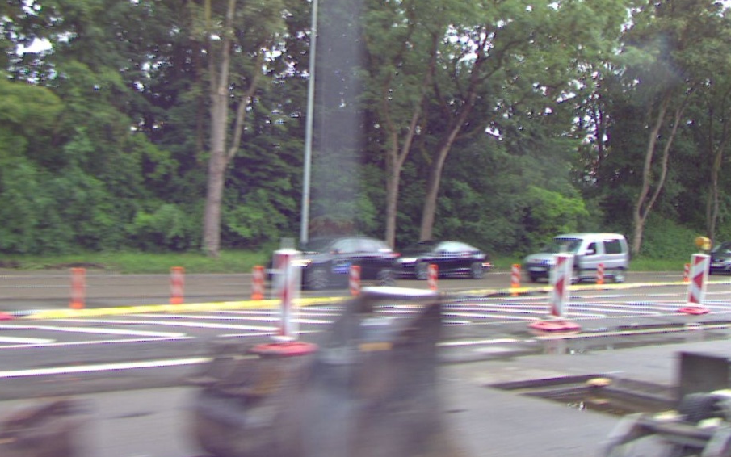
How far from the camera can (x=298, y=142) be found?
32.3 meters

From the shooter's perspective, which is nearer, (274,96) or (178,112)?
(178,112)

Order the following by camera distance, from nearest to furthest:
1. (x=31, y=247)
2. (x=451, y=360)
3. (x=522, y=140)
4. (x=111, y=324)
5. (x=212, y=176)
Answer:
(x=451, y=360), (x=111, y=324), (x=31, y=247), (x=212, y=176), (x=522, y=140)

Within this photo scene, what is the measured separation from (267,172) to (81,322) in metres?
21.0

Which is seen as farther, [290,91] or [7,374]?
[290,91]

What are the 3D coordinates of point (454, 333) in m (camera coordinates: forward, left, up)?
(11.96, -1.24, -1.48)

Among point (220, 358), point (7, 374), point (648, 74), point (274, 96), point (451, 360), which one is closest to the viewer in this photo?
point (220, 358)

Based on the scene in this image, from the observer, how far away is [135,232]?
25641 millimetres

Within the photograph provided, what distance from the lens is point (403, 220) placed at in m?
34.6

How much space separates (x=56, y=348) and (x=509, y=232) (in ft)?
105

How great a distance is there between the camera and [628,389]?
30.8 feet

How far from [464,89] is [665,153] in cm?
1938

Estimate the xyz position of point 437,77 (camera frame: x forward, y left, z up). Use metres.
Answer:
(35.53, -2.96, 6.26)

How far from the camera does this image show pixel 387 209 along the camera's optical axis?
32.1 m

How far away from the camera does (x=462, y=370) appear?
9025 millimetres

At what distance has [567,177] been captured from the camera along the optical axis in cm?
5040

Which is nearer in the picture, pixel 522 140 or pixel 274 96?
pixel 274 96

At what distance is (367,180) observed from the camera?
33.1 metres

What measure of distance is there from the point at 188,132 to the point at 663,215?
33.1 m

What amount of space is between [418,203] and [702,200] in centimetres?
2166

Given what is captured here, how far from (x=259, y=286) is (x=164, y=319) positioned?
13.8 ft

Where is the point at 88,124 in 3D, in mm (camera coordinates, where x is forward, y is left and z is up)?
(25078, 9076, 3291)

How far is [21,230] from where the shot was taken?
22334 millimetres
